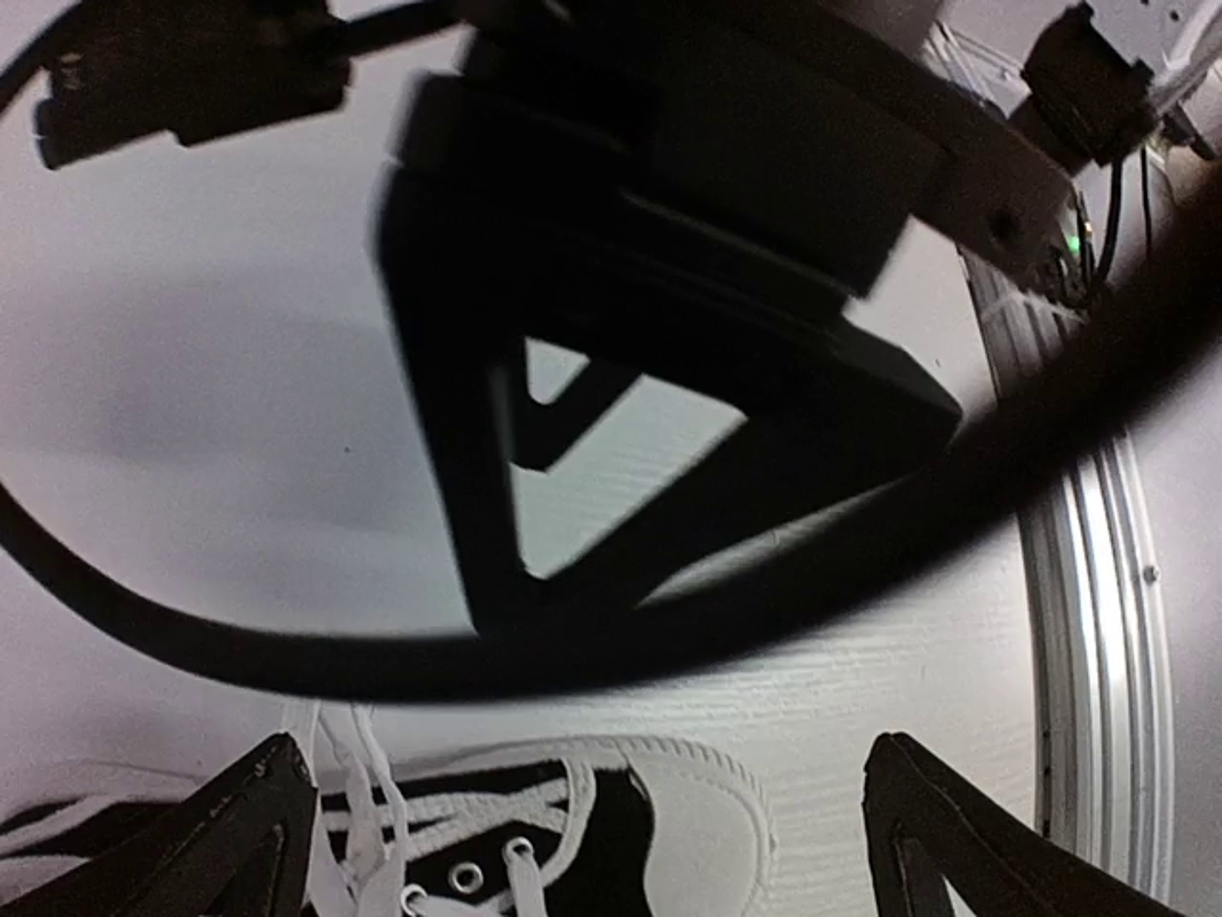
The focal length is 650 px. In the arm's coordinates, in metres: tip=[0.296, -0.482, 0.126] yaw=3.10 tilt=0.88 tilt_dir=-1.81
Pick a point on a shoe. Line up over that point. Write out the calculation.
Shoe: at (629, 841)
Spot straight below the gripper: (513, 751)
Gap right in the picture ~ 0.028 m
Gap up in the picture ~ -0.025 m
Picture right, in the arm's axes = (cos(yaw), sin(yaw)) = (cos(3.10), sin(3.10)) = (-0.999, 0.042)
Picture up, in the arm's axes = (-sin(yaw), cos(yaw)) = (-0.042, -0.999)
Move = gap right * picture right + gap up * picture up = 0.028 * (-0.999, 0.042) + (-0.025) * (-0.042, -0.999) = (-0.027, 0.026) m
Target = tip + move = (0.296, -0.482) + (-0.027, 0.026) = (0.269, -0.456) m
Length of the move = sqrt((-0.027)**2 + 0.026**2) = 0.037 m
Lined up to begin with (within 0.02 m)? 0.037 >= 0.02, so no
